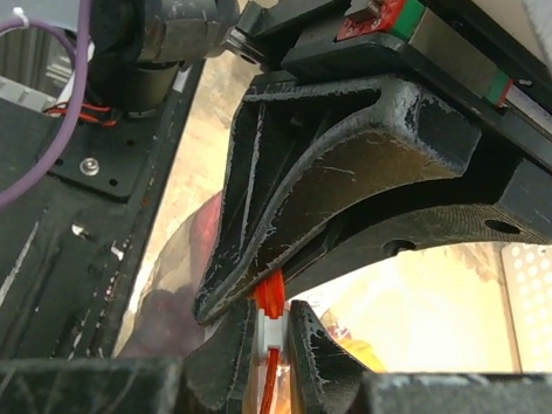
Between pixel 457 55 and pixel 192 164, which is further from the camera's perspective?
pixel 192 164

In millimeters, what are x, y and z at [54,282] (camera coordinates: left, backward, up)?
(143, -332, -49)

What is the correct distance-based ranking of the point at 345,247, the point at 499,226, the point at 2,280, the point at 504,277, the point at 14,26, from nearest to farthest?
1. the point at 499,226
2. the point at 345,247
3. the point at 2,280
4. the point at 14,26
5. the point at 504,277

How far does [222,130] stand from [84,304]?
199mm

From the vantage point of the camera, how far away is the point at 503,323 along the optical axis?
49.5cm

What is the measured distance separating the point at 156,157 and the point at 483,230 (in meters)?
0.33

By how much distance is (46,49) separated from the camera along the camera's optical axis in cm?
41.4

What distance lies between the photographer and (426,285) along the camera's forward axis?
475mm

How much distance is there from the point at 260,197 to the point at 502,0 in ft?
0.29

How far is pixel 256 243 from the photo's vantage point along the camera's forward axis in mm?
144

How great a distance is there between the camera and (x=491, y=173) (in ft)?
0.34

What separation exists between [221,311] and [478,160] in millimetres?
95

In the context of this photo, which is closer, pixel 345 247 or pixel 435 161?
pixel 435 161

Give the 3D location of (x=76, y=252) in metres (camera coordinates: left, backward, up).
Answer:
(0.135, -0.348, -0.030)

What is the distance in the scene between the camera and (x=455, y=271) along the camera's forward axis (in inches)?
19.78

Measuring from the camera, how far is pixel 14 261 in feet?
1.06

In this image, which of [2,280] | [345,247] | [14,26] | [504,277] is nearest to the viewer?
[345,247]

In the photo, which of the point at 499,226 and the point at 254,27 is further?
the point at 254,27

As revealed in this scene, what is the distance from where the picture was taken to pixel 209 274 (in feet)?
0.57

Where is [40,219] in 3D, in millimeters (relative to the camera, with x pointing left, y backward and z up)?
(159, -345, -8)

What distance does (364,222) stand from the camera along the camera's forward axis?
0.13m
